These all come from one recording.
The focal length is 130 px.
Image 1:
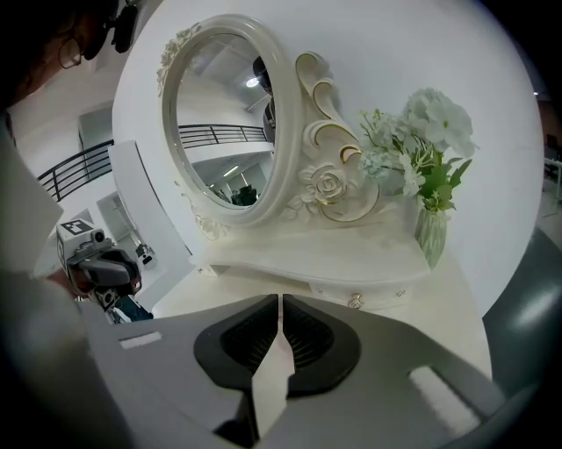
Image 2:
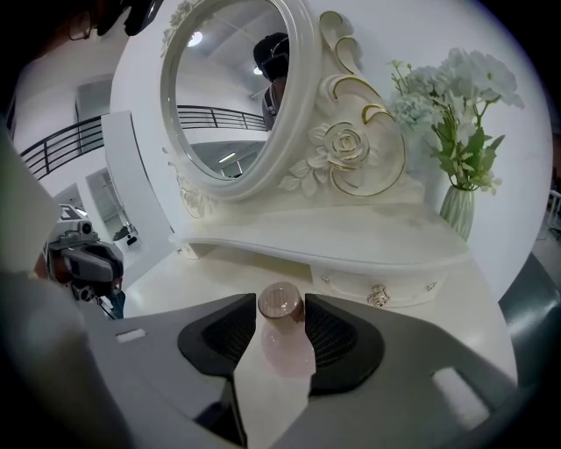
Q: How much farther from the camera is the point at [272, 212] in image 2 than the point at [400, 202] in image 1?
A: 0.118m
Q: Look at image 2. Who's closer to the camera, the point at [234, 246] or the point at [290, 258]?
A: The point at [290, 258]
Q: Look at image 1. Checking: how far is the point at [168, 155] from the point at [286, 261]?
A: 0.595m
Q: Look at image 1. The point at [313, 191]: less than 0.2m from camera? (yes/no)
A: No
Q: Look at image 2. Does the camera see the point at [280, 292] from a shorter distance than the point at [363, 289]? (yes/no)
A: Yes
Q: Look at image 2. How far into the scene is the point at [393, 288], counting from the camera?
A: 0.113m
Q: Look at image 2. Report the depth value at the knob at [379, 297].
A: 0.109m
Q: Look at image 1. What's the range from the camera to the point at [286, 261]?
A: 0.246m
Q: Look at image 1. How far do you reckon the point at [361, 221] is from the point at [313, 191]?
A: 0.110m
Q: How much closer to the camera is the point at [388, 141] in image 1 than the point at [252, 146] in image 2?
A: 4.848m
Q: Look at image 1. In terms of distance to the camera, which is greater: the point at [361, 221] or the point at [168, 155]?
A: The point at [168, 155]
